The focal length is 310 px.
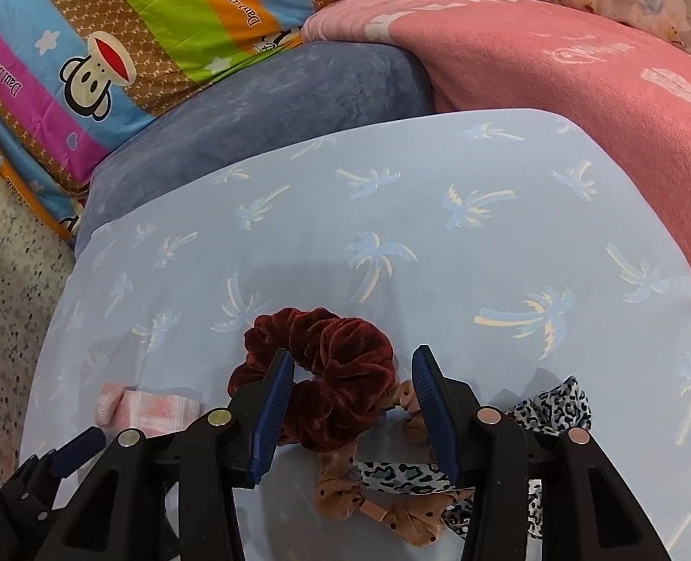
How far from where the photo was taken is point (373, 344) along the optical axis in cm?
12.2

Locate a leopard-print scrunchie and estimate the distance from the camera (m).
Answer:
[553, 402], 0.101 m

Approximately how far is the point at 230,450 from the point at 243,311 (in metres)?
0.133

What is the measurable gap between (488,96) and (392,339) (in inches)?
15.91

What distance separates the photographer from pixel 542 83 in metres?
0.264

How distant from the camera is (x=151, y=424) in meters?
0.145

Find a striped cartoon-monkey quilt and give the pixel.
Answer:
(120, 41)

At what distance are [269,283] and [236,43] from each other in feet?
2.476

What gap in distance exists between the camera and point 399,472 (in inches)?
3.69

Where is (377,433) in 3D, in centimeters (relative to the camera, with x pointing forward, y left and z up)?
(13.2, -1.4, -7.0)

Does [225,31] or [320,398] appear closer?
[320,398]

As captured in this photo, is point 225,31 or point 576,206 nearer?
point 576,206

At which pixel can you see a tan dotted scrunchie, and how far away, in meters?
(373,509), 0.101 meters

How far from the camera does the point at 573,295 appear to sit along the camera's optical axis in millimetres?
139

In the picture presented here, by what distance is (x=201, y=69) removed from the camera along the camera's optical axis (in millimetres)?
601

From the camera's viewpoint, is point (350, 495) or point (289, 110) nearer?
point (350, 495)

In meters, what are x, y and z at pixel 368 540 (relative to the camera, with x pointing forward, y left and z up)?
(0.103, -0.009, -0.114)

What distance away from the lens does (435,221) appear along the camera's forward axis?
0.192 metres

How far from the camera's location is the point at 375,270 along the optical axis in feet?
0.602

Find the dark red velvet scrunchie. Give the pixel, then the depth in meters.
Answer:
[330,372], 0.118 meters

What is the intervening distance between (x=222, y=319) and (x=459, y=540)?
184mm
